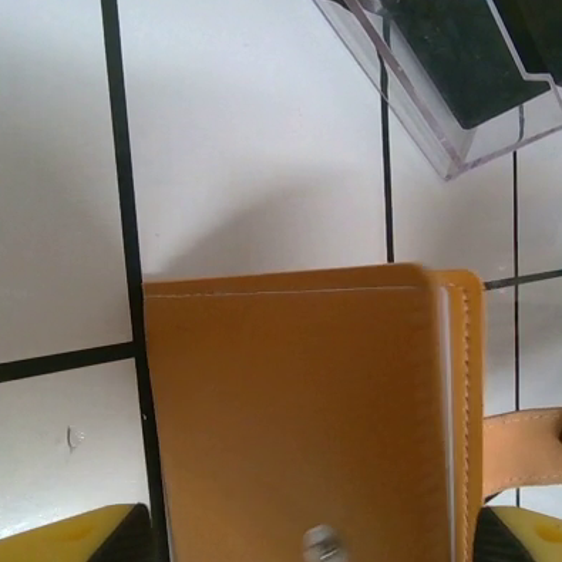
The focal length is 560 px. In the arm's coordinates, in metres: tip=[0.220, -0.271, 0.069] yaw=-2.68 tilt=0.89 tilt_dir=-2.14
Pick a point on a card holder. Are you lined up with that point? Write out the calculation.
Card holder: pixel (309, 453)
Spot straight below the gripper: (131, 459)
Error right in the image ~ 0.008 m
Error up in the image ~ 0.009 m
Image right, in the arm's axes = (cos(yaw), sin(yaw)) = (cos(-2.68), sin(-2.68)) = (-0.895, -0.445)
Image up, in the arm's axes = (-sin(yaw), cos(yaw)) = (0.445, -0.895)
Move = error right * image right + error up * image up = 0.008 * (-0.895, -0.445) + 0.009 * (0.445, -0.895) = (-0.003, -0.012) m
Goal = tip + move = (0.220, -0.271) + (-0.003, -0.012) = (0.217, -0.283) m
Length of the move = sqrt((-0.003)**2 + (-0.012)**2) = 0.012 m
Lined up (within 0.02 m)? 0.012 < 0.02, so yes
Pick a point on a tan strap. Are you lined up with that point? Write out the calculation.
Tan strap: pixel (534, 453)
Spot straight below the gripper: (131, 459)
Error right in the image ~ 0.087 m
Error up in the image ~ -0.005 m
Image right, in the arm's axes = (cos(yaw), sin(yaw)) = (cos(-2.68), sin(-2.68)) = (-0.895, -0.445)
Image up, in the arm's axes = (-sin(yaw), cos(yaw)) = (0.445, -0.895)
Move = error right * image right + error up * image up = 0.087 * (-0.895, -0.445) + (-0.005) * (0.445, -0.895) = (-0.080, -0.034) m
Goal = tip + move = (0.220, -0.271) + (-0.080, -0.034) = (0.140, -0.305) m
Length of the move = sqrt((-0.080)**2 + (-0.034)**2) = 0.087 m
Lined up (within 0.02 m)? 0.087 >= 0.02, so no
